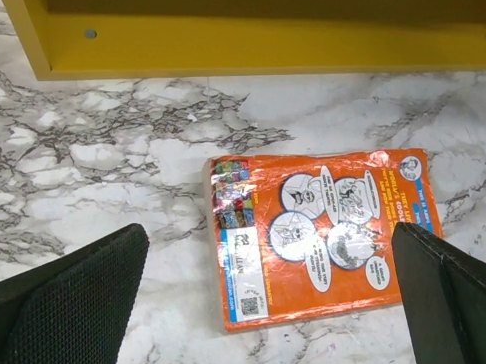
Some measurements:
need width of the orange book at (308, 212) approx. 0.125 m
